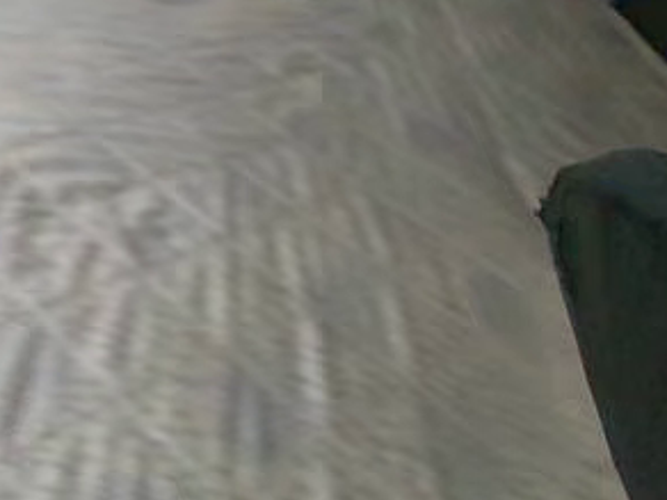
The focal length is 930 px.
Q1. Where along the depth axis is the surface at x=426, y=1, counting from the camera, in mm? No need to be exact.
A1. 1257 mm

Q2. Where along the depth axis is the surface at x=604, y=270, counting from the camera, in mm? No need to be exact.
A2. 98 mm

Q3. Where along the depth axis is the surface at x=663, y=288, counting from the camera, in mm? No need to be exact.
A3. 87 mm

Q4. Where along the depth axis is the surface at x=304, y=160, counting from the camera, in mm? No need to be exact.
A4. 855 mm

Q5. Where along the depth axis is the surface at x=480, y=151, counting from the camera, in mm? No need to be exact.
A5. 965 mm

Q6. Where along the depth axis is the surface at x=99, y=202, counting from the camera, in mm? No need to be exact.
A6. 722 mm

